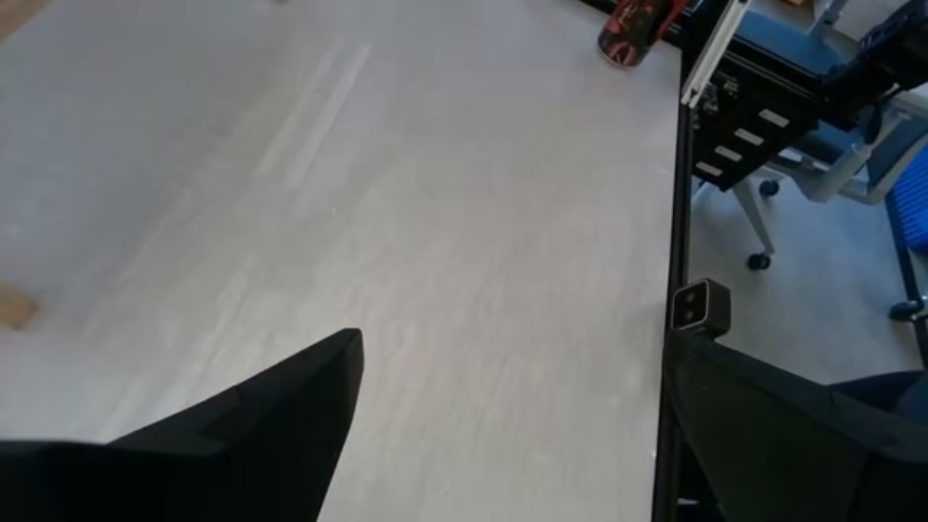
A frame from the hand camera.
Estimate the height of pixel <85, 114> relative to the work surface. Its height is 0.0 centimetres.
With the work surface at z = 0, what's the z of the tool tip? The tips are 26.1 centimetres up.
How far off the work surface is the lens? It's 36.1 centimetres up.
